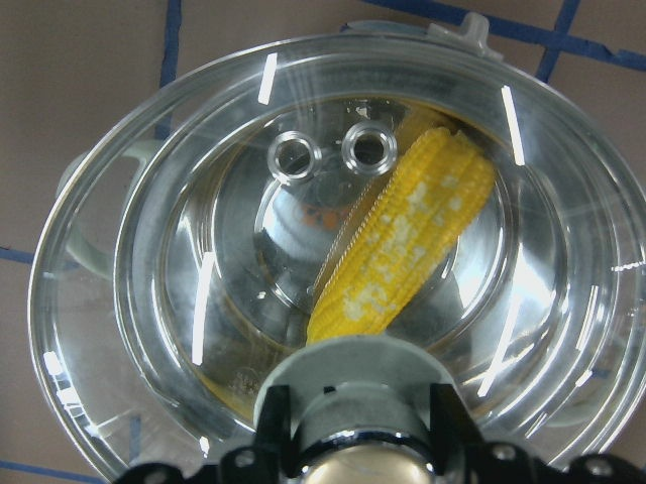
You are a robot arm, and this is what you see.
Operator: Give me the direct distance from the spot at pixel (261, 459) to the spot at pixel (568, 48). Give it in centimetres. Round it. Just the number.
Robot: 31
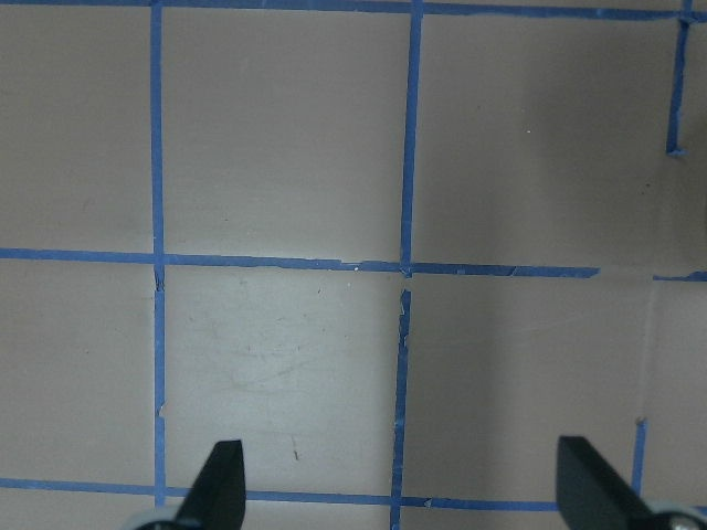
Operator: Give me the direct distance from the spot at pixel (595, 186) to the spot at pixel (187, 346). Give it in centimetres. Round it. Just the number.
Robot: 42
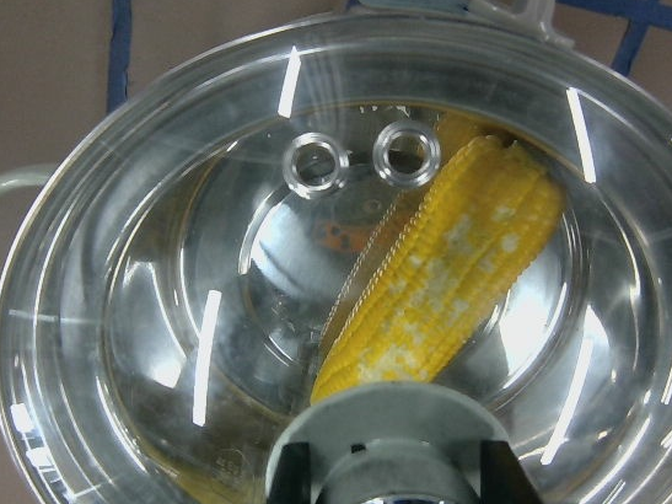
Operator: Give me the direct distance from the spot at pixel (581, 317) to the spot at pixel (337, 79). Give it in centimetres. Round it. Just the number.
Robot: 17
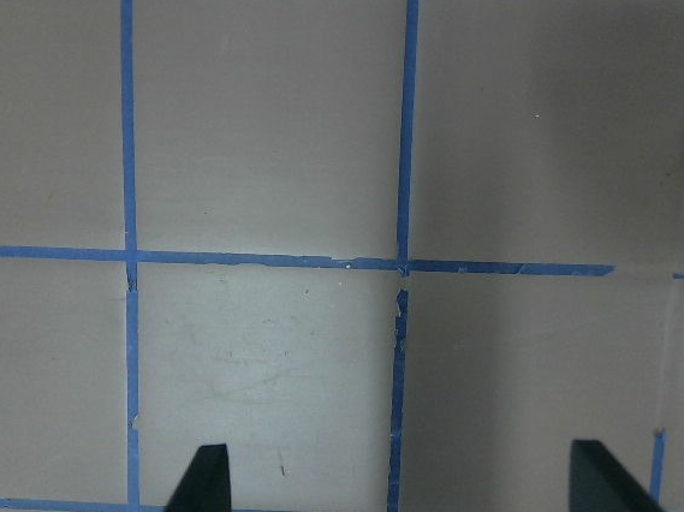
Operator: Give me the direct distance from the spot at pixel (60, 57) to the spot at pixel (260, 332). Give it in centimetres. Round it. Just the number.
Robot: 29
